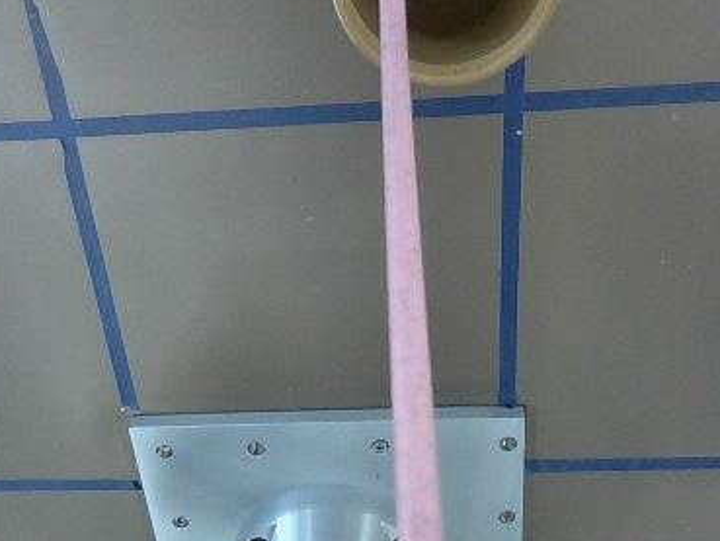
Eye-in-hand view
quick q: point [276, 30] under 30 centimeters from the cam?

No

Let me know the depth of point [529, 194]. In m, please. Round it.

0.50 meters

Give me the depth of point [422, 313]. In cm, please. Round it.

18 centimeters

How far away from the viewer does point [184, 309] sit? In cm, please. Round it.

54 centimeters

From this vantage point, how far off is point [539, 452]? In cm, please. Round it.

58 centimeters

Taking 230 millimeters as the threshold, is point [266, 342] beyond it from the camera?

Yes

